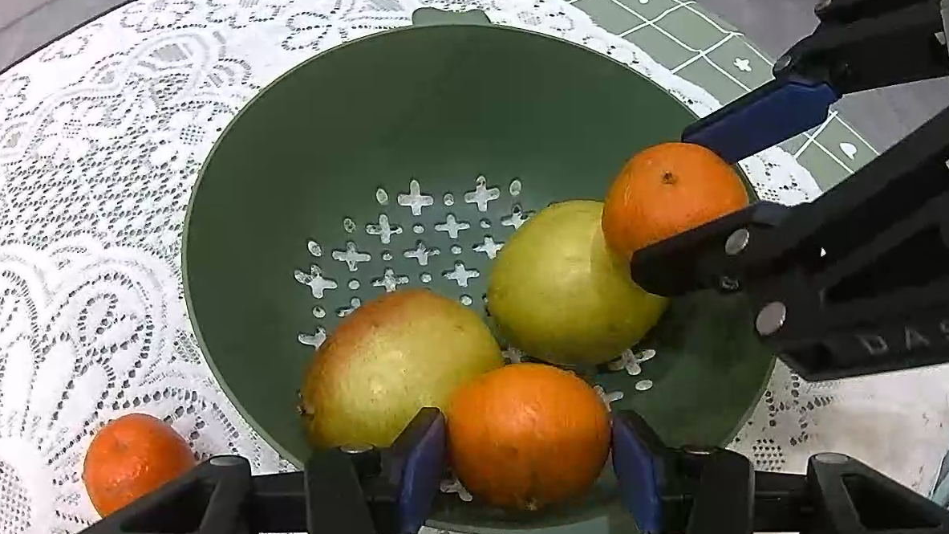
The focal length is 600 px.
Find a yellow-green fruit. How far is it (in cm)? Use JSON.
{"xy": [564, 283], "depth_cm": 20.8}
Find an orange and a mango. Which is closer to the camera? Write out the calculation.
Orange: at (527, 433), depth: about 13.5 cm
Mango: at (395, 364), depth: about 17.4 cm
Depths: 13.5 < 17.4
Closer to the camera: orange
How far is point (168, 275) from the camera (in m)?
0.233
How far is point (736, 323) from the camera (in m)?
0.204
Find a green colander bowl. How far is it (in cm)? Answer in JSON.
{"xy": [402, 99], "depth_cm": 23.8}
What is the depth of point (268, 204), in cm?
20.5
